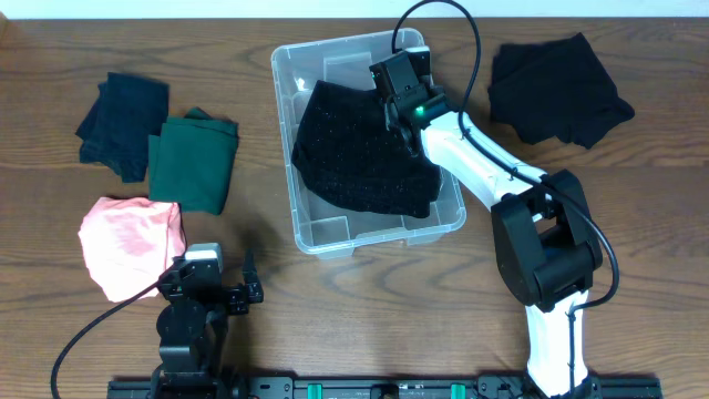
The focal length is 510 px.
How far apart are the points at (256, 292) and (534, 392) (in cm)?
41.8
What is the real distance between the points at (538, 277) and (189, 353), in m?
0.391
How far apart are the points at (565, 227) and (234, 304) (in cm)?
45.3
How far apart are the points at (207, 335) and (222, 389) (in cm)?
7.5
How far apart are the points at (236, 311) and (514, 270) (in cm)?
40.6
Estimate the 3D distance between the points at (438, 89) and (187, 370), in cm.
56.3
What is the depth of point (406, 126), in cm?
68.3
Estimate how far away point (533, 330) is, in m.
0.629
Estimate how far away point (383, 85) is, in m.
0.741
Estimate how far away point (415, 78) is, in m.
0.720
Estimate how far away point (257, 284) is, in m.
0.730
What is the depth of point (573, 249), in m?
0.533
